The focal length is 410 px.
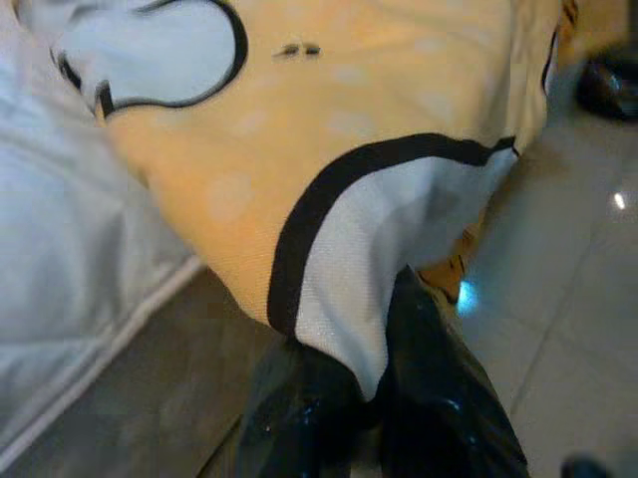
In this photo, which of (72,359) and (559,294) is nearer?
(72,359)

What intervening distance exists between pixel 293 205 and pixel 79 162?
18.2 centimetres

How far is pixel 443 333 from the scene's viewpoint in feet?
0.21

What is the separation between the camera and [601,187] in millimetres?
856

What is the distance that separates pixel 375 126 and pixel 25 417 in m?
0.22

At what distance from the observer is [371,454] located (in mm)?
67

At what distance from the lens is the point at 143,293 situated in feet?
0.71

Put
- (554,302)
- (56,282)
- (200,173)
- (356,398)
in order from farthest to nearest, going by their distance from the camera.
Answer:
(554,302) → (56,282) → (200,173) → (356,398)

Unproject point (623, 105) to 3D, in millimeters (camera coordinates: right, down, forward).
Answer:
(679, -308, 910)

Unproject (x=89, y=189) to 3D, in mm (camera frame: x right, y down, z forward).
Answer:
(-118, -26, 207)

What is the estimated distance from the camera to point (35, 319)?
0.20 meters

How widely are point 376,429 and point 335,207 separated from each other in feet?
0.12

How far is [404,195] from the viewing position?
81 millimetres

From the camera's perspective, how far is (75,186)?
0.21 metres

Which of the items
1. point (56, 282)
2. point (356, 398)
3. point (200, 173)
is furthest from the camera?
point (56, 282)

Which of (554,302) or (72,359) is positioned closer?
(72,359)

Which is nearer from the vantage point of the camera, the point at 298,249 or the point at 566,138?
the point at 298,249

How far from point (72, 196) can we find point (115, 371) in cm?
9.7

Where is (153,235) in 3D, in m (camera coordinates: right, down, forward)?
(-0.090, -0.003, 0.216)

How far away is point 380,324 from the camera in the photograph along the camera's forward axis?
65 millimetres

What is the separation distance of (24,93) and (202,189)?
194 millimetres

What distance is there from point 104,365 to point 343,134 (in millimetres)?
194

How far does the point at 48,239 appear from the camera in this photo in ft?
0.65
